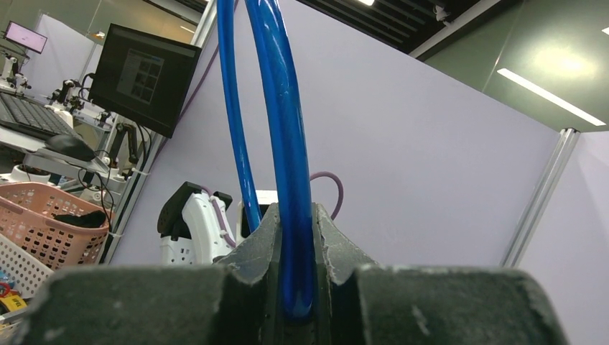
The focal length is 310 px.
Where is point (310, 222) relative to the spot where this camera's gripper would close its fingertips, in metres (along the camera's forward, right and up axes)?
(-0.036, 0.004, -0.001)

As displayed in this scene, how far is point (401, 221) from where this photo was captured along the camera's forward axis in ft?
2.81

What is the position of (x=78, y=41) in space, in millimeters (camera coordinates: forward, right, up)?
(3550, -2590, 1526)

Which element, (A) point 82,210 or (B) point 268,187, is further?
(A) point 82,210

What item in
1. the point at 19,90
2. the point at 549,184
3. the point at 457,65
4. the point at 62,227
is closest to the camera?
the point at 62,227

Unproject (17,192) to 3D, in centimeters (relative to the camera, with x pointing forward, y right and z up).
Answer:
(83.0, -76.9, -5.2)

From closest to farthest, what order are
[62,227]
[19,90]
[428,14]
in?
[62,227]
[428,14]
[19,90]

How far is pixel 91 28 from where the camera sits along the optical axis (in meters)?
3.88

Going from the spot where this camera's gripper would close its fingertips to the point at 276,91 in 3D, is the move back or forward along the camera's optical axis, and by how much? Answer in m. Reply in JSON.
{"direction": "back", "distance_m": 0.041}

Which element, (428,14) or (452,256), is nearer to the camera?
(452,256)

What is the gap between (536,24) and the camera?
1588mm

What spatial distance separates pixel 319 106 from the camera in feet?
2.69

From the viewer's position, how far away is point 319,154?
829 millimetres

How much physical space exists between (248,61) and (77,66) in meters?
3.79

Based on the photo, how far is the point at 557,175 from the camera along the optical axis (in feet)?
2.80

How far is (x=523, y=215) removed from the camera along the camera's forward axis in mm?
874

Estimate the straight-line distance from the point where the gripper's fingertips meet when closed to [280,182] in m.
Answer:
0.04

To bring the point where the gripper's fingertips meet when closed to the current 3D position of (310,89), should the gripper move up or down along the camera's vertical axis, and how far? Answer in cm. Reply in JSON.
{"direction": "up", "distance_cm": 23.7}

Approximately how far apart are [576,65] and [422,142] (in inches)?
38.85

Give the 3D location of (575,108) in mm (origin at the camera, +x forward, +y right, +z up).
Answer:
(1210, 1072, 257)

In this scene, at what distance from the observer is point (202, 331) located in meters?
0.03

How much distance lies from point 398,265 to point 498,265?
0.29 m

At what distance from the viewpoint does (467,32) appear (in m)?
2.21

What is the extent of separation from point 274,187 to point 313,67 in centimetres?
32.8

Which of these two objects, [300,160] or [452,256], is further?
[452,256]

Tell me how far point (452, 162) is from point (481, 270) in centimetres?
90.7

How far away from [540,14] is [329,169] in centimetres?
161.6
